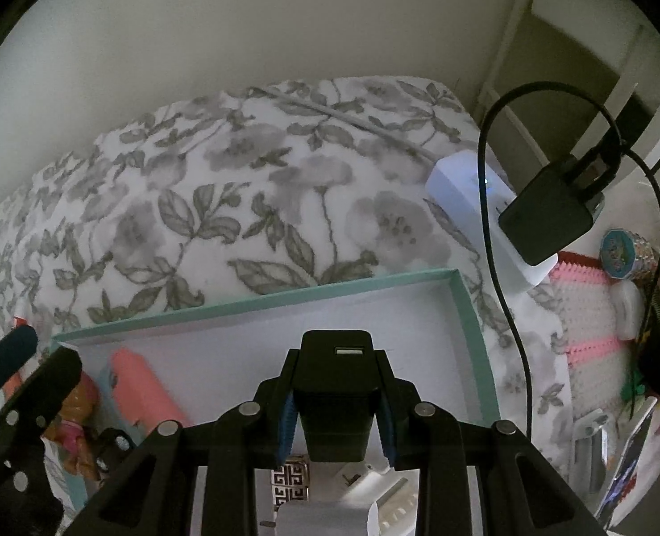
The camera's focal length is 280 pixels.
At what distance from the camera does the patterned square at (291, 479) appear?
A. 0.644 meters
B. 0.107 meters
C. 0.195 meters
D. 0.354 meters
B
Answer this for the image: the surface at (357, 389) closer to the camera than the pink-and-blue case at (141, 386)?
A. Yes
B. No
A
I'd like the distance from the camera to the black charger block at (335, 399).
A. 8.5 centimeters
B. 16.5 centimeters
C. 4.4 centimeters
A
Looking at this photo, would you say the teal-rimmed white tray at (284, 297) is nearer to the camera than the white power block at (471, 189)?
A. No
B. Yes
B
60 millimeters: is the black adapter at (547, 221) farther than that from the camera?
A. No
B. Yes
B
